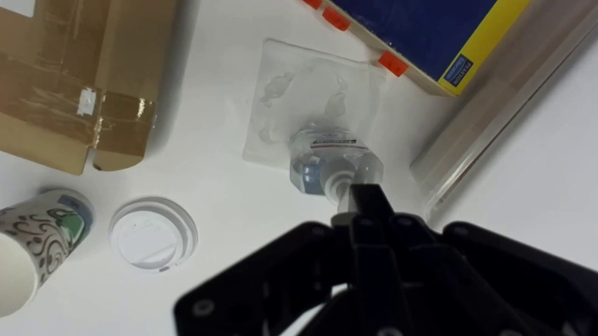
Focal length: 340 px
1. What's the depth to the surface at (310, 162) in centimetres? Reply in plain English.
24.5 cm.
2. How much distance separates the camera from the surface at (483, 65) in centimetres? Reply in plain English.
It's roughly 33.4 cm from the lens.
3. Distance from the surface at (117, 57) to the surface at (565, 134) in centimetres? Reply in plain English.
My estimate is 33.8 cm.
4. The surface at (117, 57) is how far from the camera in centimetres? Reply in plain English.
The surface at (117, 57) sits about 27.4 cm away.
5. The surface at (96, 231) to the surface at (483, 65), how far in centimetres? Reply in plain English.
I'd say 43.7 cm.
6. How far does the surface at (310, 162) sit from the surface at (399, 221) in centimetres? Reply in plain English.
It comes to 12.4 cm.
7. At what distance from the camera does the surface at (565, 134) appear in centimetres? Reply in plain English.
Its depth is about 23.9 cm.
